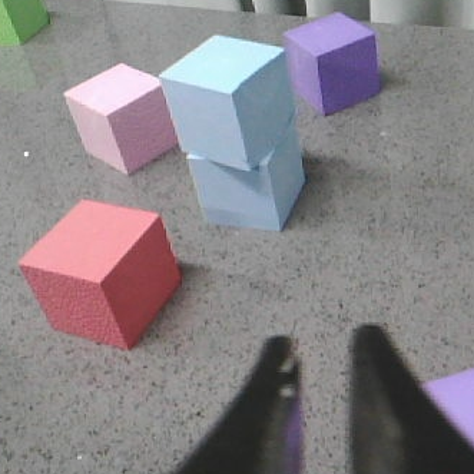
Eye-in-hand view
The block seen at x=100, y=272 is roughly 10 centimetres across.
